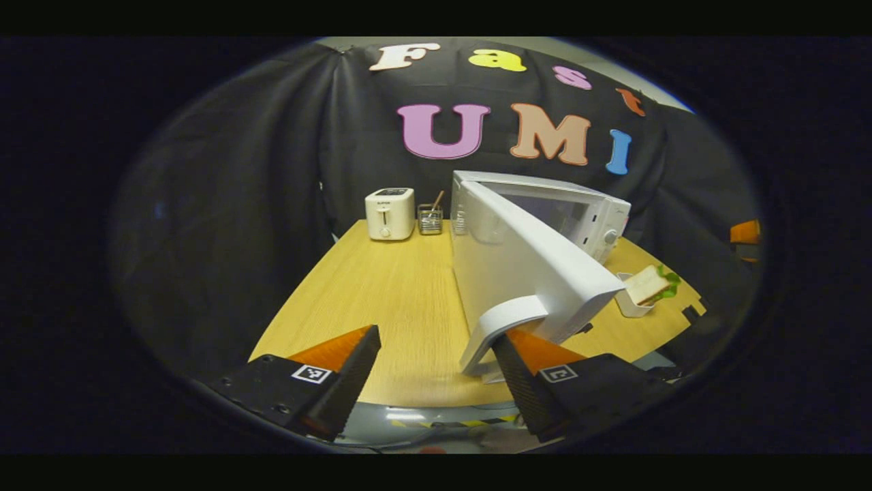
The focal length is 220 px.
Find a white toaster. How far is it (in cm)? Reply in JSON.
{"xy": [389, 213], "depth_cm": 56.5}
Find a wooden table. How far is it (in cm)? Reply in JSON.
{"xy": [381, 300], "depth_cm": 37.4}
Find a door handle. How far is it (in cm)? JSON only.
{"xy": [501, 327], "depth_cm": 11.8}
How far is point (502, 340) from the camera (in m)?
0.121
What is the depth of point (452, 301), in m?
0.384
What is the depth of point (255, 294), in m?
0.469
